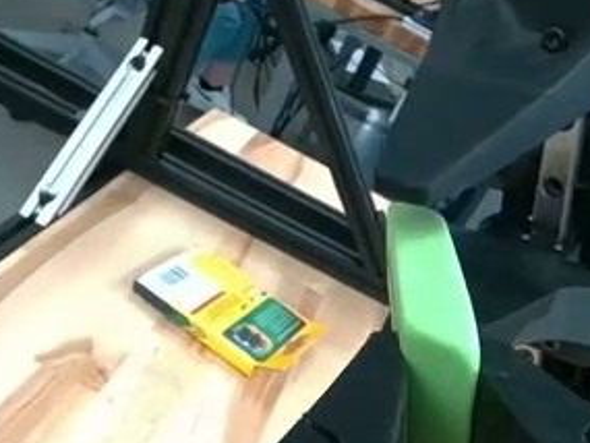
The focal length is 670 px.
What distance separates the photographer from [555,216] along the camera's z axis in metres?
0.18

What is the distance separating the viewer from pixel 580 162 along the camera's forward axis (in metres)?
0.17

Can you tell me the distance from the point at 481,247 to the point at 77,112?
1.478 feet

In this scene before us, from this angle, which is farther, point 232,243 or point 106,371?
point 232,243

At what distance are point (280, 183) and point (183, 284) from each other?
174mm

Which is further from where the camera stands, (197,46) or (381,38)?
(381,38)

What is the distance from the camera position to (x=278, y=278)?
0.52 metres

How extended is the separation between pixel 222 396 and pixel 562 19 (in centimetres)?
31.3

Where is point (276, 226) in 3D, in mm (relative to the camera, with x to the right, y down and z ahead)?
(-13, 4, 552)

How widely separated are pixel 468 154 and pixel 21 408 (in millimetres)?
301

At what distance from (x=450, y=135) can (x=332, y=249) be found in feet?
1.43

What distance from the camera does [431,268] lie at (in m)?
0.11

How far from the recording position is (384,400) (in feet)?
0.26

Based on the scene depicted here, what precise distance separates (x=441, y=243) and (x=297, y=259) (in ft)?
1.44

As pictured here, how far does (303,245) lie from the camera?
0.55m

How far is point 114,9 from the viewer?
2.04 meters

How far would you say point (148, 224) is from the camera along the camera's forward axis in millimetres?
512

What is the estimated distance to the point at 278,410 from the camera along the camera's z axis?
0.41 metres

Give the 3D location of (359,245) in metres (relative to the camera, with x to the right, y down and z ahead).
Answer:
(0.053, 0.019, 0.542)

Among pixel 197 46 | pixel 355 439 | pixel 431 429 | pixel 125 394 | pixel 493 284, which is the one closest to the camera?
pixel 355 439

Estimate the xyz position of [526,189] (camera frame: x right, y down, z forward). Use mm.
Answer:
(67, -9, 188)

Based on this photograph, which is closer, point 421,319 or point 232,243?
point 421,319

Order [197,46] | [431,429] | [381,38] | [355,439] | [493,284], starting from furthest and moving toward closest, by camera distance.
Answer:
[381,38] → [197,46] → [493,284] → [431,429] → [355,439]
